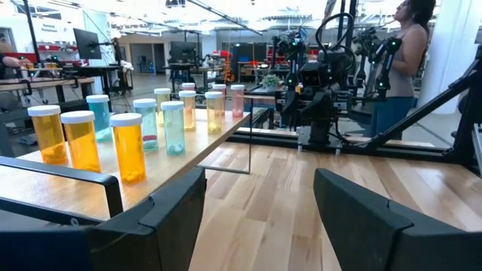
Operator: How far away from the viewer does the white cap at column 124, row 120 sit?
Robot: 20.5 cm
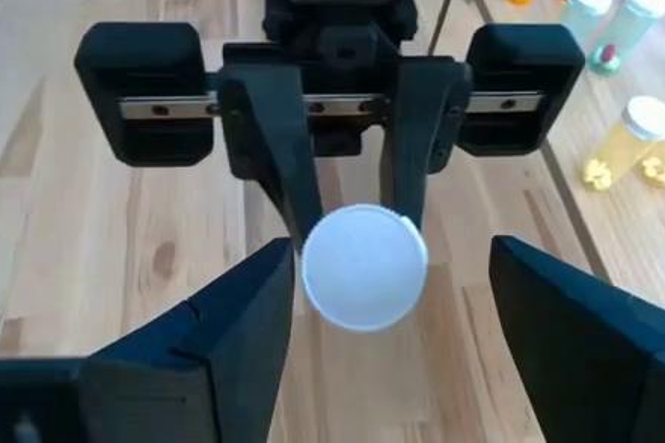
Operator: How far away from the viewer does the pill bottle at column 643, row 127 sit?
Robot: 25.6 cm
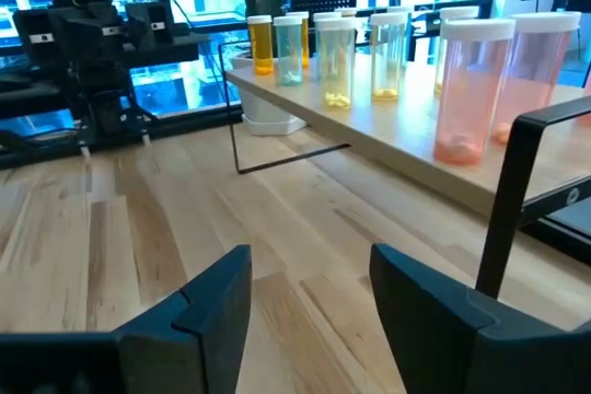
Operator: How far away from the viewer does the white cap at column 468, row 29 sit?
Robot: 14.9 cm
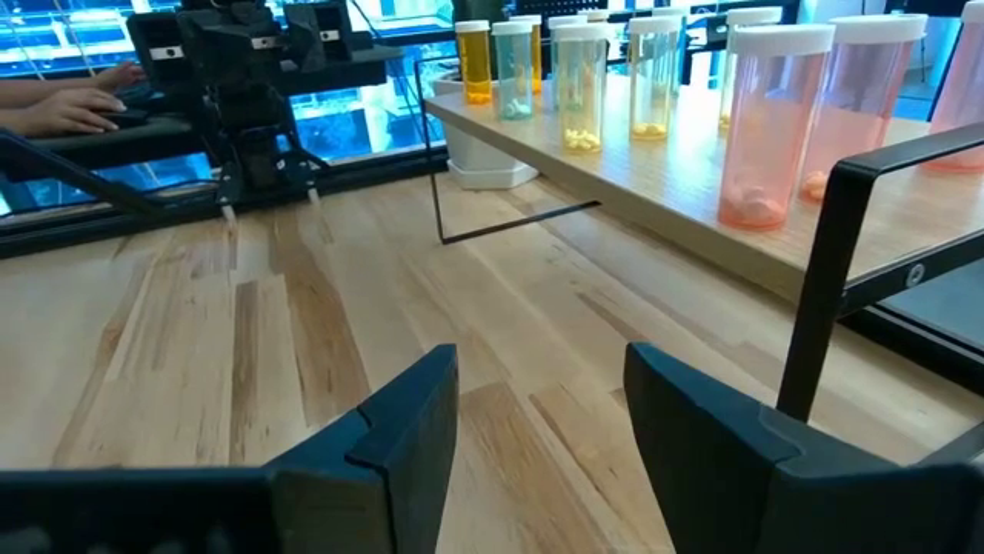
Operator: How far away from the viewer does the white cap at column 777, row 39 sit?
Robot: 14.8 cm
